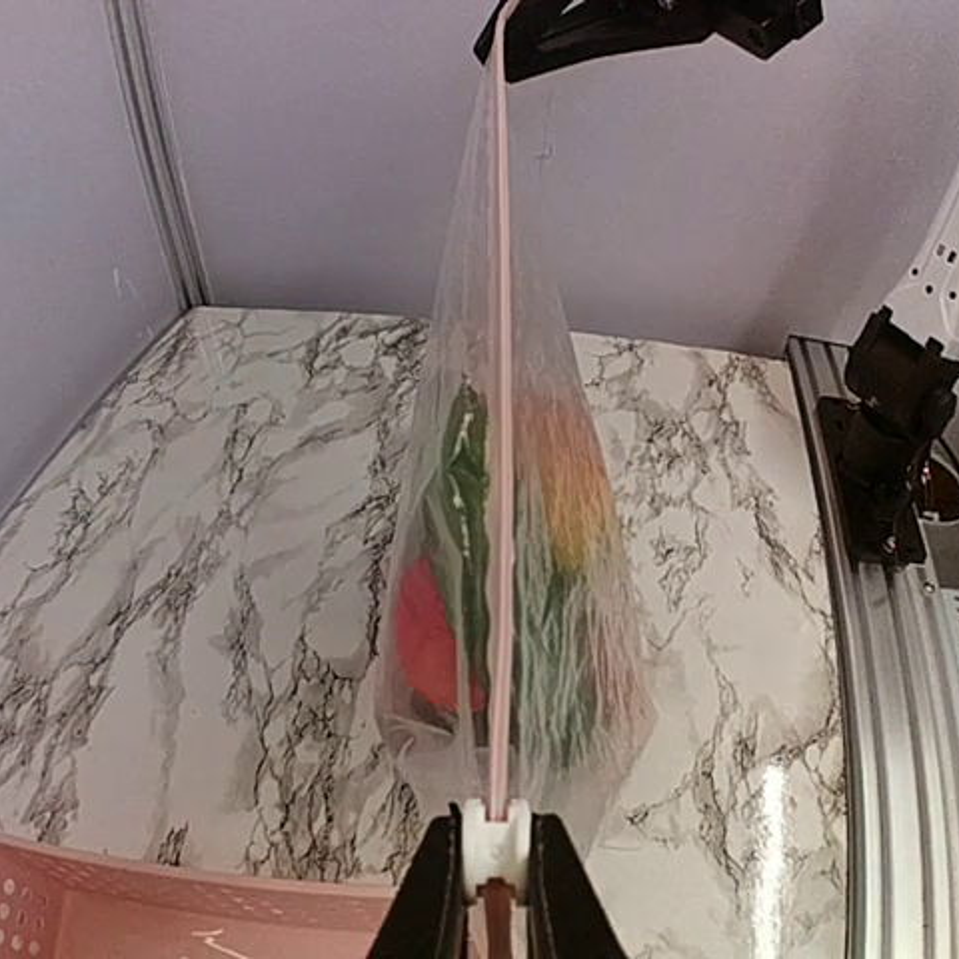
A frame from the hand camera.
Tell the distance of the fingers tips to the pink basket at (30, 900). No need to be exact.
35 cm
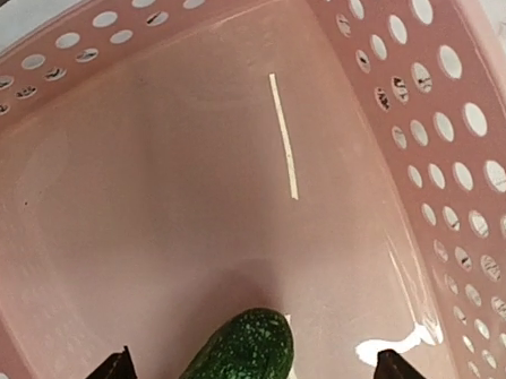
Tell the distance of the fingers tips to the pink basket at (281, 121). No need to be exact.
9 cm
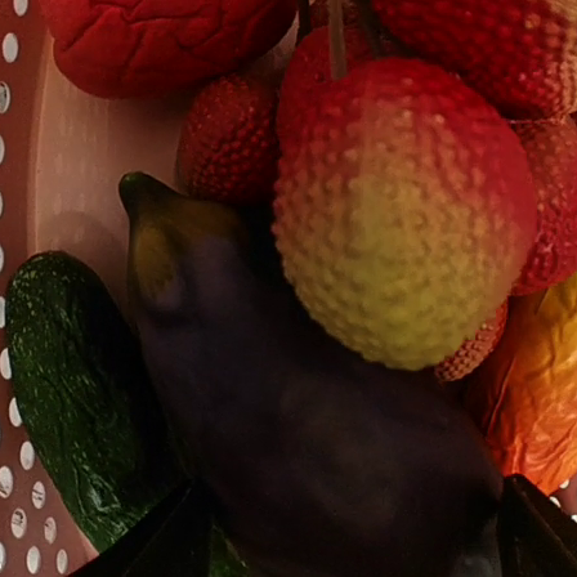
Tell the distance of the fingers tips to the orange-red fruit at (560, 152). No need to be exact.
9 cm
